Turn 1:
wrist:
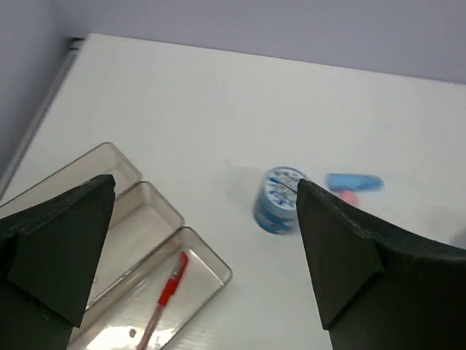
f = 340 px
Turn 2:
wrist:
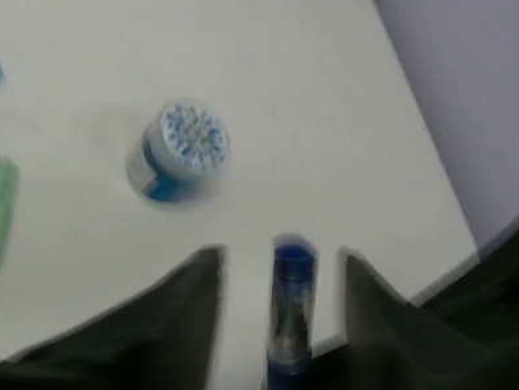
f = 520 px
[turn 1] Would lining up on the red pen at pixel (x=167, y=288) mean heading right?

no

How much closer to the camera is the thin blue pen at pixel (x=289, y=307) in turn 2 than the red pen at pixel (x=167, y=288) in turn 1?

278 mm

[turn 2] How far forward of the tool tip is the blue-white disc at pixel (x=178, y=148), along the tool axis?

207 mm

